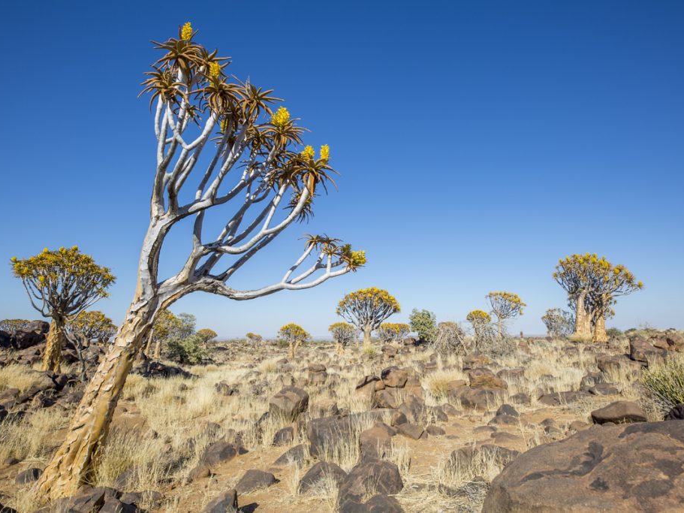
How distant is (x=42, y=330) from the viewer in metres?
19.0

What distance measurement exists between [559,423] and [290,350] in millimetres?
21918

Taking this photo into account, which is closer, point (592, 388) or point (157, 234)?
point (157, 234)

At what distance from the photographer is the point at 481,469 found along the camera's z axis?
15.1 feet

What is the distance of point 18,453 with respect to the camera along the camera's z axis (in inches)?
242

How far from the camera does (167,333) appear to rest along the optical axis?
26021mm

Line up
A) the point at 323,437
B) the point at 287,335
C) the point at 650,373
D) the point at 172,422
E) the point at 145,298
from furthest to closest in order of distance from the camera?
the point at 287,335 → the point at 172,422 → the point at 650,373 → the point at 323,437 → the point at 145,298

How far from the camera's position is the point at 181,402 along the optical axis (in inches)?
424

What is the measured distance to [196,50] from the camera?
5220 millimetres

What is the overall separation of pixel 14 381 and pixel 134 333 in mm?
8907

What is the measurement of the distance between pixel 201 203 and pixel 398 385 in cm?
725

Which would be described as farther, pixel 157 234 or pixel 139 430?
pixel 139 430

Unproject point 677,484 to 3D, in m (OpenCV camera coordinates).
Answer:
(2.19, 1.49, 2.37)

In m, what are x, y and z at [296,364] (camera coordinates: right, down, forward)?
(-2.44, 5.76, 19.14)

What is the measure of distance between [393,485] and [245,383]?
10955mm

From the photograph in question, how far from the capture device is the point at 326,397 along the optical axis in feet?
33.1

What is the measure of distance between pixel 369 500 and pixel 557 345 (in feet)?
77.5

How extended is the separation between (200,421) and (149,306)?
17.4 ft

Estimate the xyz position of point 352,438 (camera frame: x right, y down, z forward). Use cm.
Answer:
(17, 301, 596)

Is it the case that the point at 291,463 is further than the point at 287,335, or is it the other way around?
the point at 287,335

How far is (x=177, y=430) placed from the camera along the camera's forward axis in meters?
7.99

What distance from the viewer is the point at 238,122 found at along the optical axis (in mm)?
5679

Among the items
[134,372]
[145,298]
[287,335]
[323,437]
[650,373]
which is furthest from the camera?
[287,335]
